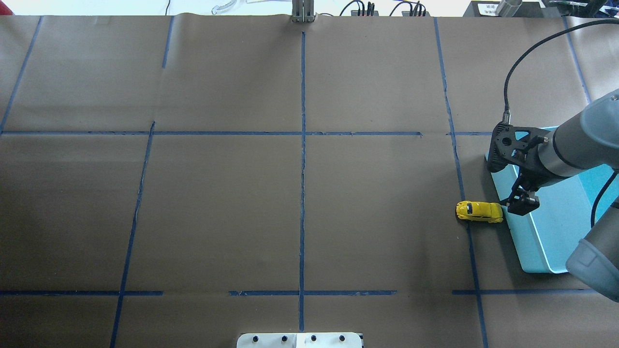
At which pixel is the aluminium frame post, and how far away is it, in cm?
(302, 10), 99.0 cm
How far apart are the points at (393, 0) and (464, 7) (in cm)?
24.9
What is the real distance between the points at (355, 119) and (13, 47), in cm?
101.0
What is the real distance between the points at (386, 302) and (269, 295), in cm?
26.1
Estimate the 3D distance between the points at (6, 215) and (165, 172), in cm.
37.4
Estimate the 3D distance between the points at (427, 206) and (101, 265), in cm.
77.6
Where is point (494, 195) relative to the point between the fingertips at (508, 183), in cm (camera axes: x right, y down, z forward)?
5.0, 3.3, 14.1
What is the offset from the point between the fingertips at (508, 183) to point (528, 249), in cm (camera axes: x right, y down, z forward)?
7.9, 14.8, 5.5
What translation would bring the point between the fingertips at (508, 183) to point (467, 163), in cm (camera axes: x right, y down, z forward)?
-0.3, -4.7, 17.4
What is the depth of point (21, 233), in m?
0.79
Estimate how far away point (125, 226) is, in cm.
80.3
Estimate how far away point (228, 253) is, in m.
0.79
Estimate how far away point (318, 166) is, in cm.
86.4
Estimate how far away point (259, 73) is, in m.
0.97
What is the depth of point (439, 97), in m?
0.94
